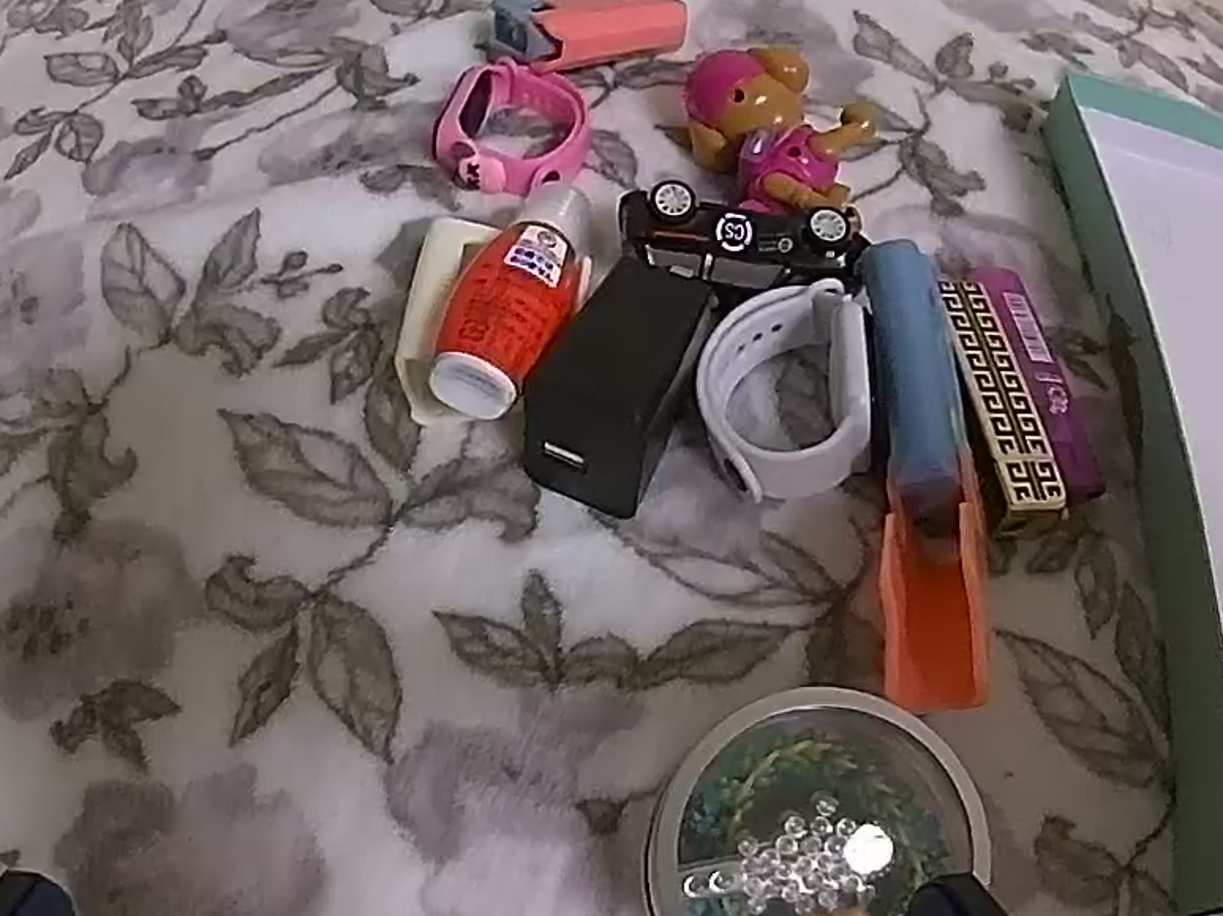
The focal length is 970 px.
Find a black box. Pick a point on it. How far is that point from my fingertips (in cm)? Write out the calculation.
Where the fingertips would meet: pixel (483, 857), depth ~ 13.1 cm
Black box: pixel (607, 390), depth ~ 21.4 cm
Forward = object depth - fingertip depth = 21.4 - 13.1 = 8.3 cm
Right of the fingertips ~ 2.8 cm
Down from the fingertips ~ -8.3 cm
Distance = sqrt(forward**2 + right**2 + down**2) = sqrt(8.3**2 + 2.8**2 + (-8.3)**2) = 12.1 cm
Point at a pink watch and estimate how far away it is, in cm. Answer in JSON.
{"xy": [501, 84], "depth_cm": 31.4}
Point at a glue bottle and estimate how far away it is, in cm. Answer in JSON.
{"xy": [519, 285], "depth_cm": 22.4}
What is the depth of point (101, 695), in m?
0.234
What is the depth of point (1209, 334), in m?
0.253
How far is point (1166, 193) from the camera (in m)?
0.282
